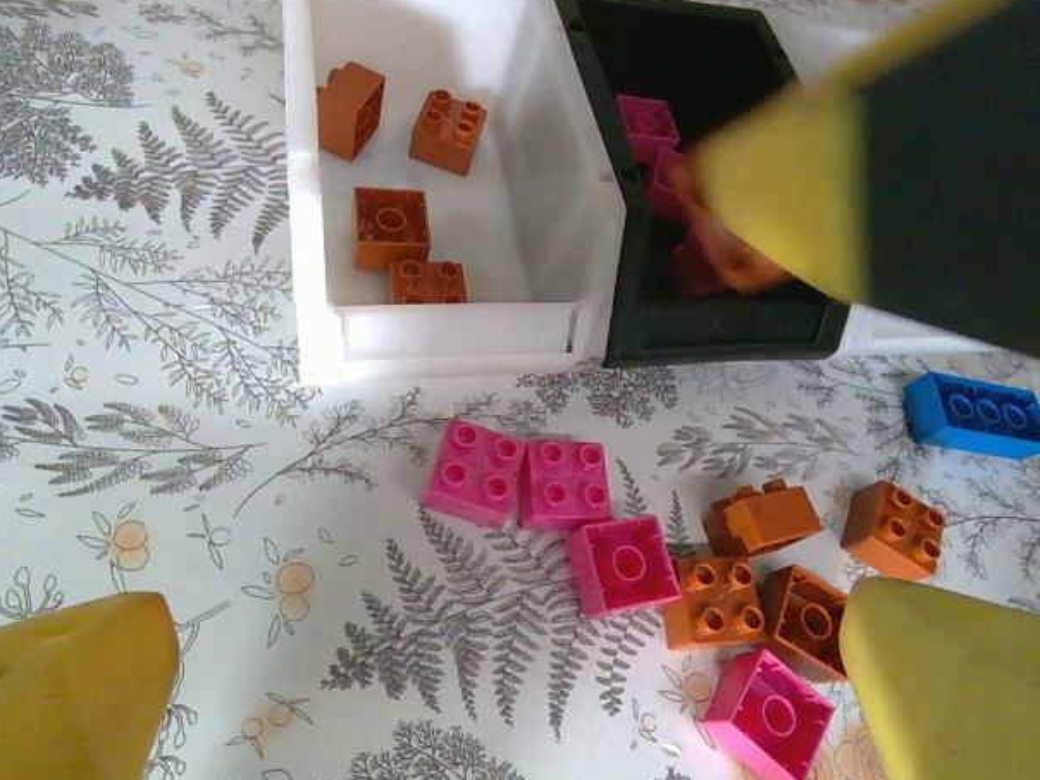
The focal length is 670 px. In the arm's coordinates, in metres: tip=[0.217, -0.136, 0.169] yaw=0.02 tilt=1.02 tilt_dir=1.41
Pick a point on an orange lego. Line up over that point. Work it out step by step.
Orange lego: at (892, 532)
Where the gripper would land: (381, 710)
Gap right in the picture ≈ 0.204 m
Gap up in the picture ≈ 0.067 m
Picture right, in the arm's axes = (cos(yaw), sin(yaw)) = (cos(0.02), sin(0.02)) = (1.000, 0.020)
Picture up, in the arm's axes = (-sin(yaw), cos(yaw)) = (-0.020, 1.000)
Move = gap right · picture right + gap up · picture up = 0.204 · (1.000, 0.020) + 0.067 · (-0.020, 1.000) = (0.203, 0.071) m
New position = tip + move = (0.217, -0.136) + (0.203, 0.071) = (0.420, -0.065) m
Distance to move = √(0.203² + 0.071²) = 0.215 m
Lined up already (within 0.02 m)? 0.215 ≥ 0.02, so no
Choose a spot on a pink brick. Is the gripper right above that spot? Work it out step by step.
Pink brick: at (767, 717)
Where the gripper would land: (381, 710)
Gap right in the picture ≈ 0.133 m
Gap up in the picture ≈ -0.002 m
Picture right, in the arm's axes = (cos(yaw), sin(yaw)) = (cos(0.02), sin(0.02)) = (1.000, 0.020)
Picture up, in the arm's axes = (-sin(yaw), cos(yaw)) = (-0.020, 1.000)
Move = gap right · picture right + gap up · picture up = 0.133 · (1.000, 0.020) + (-0.002) · (-0.020, 1.000) = (0.133, 0.001) m
New position = tip + move = (0.217, -0.136) + (0.133, 0.001) = (0.350, -0.135) m
Distance to move = √(0.133² + 0.001²) = 0.133 m
Lined up (within 0.02 m)? 0.133 ≥ 0.02, so no
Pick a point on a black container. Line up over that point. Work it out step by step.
Black container: at (705, 59)
Where the gripper would land: (381, 710)
Gap right in the picture ≈ 0.141 m
Gap up in the picture ≈ 0.310 m
Picture right, in the arm's axes = (cos(yaw), sin(yaw)) = (cos(0.02), sin(0.02)) = (1.000, 0.020)
Picture up, in the arm's axes = (-sin(yaw), cos(yaw)) = (-0.020, 1.000)
Move = gap right · picture right + gap up · picture up = 0.141 · (1.000, 0.020) + 0.310 · (-0.020, 1.000) = (0.135, 0.313) m
New position = tip + move = (0.217, -0.136) + (0.135, 0.313) = (0.352, 0.177) m
Distance to move = √(0.135² + 0.313²) = 0.341 m
Lined up already (within 0.02 m)? 0.341 ≥ 0.02, so no
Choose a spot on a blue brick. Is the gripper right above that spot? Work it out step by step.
Blue brick: at (965, 415)
Where the gripper would land: (381, 710)
Gap right in the picture ≈ 0.273 m
Gap up in the picture ≈ 0.132 m
Picture right, in the arm's axes = (cos(yaw), sin(yaw)) = (cos(0.02), sin(0.02)) = (1.000, 0.020)
Picture up, in the arm's axes = (-sin(yaw), cos(yaw)) = (-0.020, 1.000)
Move = gap right · picture right + gap up · picture up = 0.273 · (1.000, 0.020) + 0.132 · (-0.020, 1.000) = (0.270, 0.137) m
New position = tip + move = (0.217, -0.136) + (0.270, 0.137) = (0.487, 0.001) m
Distance to move = √(0.270² + 0.137²) = 0.303 m
Lined up (within 0.02 m)? 0.303 ≥ 0.02, so no
